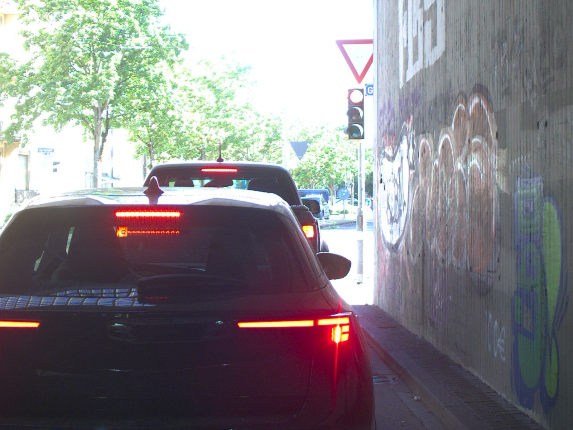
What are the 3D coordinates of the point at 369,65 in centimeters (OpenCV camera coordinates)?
(132, -238, 1966)

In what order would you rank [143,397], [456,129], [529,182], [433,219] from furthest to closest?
[433,219]
[456,129]
[529,182]
[143,397]

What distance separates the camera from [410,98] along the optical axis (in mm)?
13642

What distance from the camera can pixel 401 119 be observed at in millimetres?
14348

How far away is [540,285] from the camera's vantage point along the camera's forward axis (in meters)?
7.66

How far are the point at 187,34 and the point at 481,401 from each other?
4917 cm

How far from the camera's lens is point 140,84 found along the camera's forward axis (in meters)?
58.3

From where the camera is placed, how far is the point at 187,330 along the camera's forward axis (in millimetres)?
4280

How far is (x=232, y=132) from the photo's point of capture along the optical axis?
256 ft

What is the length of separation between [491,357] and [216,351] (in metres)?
5.20

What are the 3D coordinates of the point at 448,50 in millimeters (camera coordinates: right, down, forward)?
(1450, -1459, 11003)

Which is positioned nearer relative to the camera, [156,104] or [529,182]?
[529,182]

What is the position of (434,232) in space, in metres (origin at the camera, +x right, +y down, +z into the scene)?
(1.42, 0.16, 11.79)

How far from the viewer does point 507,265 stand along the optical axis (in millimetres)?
8622

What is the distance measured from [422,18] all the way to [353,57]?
6.75 m

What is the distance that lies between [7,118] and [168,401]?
193 ft

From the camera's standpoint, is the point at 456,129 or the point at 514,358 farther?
the point at 456,129

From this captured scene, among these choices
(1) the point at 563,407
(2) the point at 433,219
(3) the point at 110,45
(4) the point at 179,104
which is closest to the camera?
(1) the point at 563,407

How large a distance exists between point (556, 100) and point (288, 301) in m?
3.28

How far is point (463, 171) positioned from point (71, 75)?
4538 centimetres

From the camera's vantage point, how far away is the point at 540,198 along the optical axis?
25.1 ft

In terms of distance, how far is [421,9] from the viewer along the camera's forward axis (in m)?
12.7

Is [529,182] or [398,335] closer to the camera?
[529,182]
